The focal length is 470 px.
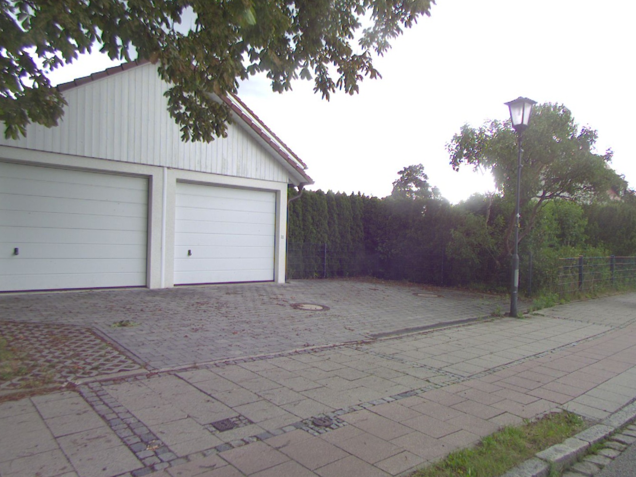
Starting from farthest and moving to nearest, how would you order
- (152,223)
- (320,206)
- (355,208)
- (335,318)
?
(355,208)
(320,206)
(152,223)
(335,318)

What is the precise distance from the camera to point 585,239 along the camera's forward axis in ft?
52.0

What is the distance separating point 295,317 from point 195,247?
3.83m

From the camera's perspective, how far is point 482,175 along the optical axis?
14.6m

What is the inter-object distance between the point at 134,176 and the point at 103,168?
67cm

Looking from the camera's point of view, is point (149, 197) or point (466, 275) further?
point (466, 275)

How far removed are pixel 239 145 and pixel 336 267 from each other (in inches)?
220

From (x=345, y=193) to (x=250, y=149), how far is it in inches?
207

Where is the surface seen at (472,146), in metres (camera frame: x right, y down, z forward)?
(4.27, -2.46, 13.35)

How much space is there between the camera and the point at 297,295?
33.1ft

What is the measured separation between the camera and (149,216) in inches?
383

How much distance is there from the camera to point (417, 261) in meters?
14.9

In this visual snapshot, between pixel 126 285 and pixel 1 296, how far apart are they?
89.7 inches

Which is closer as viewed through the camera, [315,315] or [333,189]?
[315,315]

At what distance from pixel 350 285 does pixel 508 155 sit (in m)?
4.83

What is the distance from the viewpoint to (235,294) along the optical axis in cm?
949

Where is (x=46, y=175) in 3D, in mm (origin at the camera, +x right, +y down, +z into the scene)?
(-4986, -1123, 8467)

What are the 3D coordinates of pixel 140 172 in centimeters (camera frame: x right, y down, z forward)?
(-366, -130, 957)

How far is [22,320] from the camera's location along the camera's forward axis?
610cm

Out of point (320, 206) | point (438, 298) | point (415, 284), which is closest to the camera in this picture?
point (438, 298)

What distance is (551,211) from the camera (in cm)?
1457

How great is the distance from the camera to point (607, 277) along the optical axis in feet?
44.9
